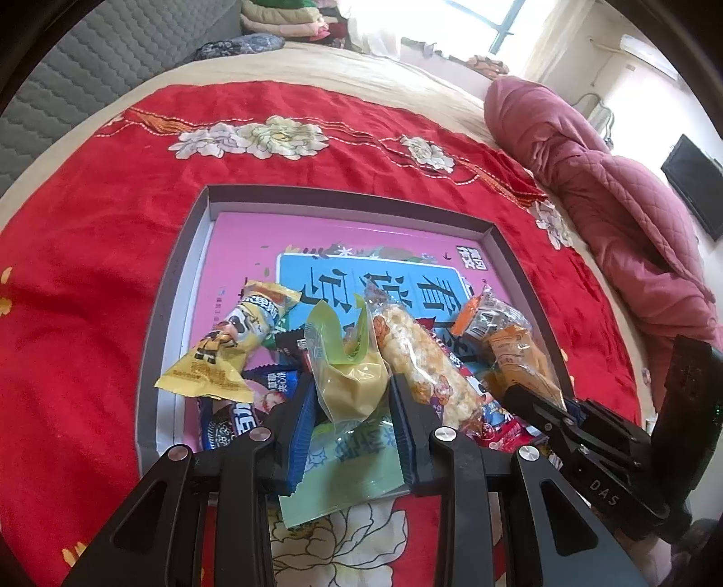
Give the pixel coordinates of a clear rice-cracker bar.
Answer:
(425, 361)

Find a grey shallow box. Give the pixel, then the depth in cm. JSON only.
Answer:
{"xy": [174, 289], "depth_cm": 15.3}

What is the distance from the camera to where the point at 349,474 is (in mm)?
105

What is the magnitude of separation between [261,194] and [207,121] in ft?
0.765

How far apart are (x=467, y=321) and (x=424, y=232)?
124mm

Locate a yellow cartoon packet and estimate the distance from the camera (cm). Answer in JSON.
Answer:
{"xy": [226, 347], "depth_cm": 10.9}

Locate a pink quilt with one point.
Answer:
[610,194]

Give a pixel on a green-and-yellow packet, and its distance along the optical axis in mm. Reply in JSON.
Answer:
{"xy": [348, 370], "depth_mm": 106}

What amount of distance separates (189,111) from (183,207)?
26.5 cm

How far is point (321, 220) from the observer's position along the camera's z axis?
24.2 cm

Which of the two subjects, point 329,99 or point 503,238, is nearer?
point 503,238

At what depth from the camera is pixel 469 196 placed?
1.133ft

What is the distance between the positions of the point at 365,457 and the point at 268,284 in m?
0.124

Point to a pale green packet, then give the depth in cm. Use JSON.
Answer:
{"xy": [348, 470], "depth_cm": 10.6}

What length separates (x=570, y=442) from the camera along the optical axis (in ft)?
0.344

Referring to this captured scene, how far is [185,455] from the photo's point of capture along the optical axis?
6.1 centimetres

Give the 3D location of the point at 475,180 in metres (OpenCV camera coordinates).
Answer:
(0.187, -0.201, 0.374)

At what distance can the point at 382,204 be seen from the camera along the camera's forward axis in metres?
0.246

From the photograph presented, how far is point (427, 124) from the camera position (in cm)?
45.1

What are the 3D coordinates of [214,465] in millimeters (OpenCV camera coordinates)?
(-40, 44, 63)

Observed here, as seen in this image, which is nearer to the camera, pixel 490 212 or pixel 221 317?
pixel 221 317

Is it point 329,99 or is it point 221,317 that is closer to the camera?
point 221,317

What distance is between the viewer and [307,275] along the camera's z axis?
206 millimetres
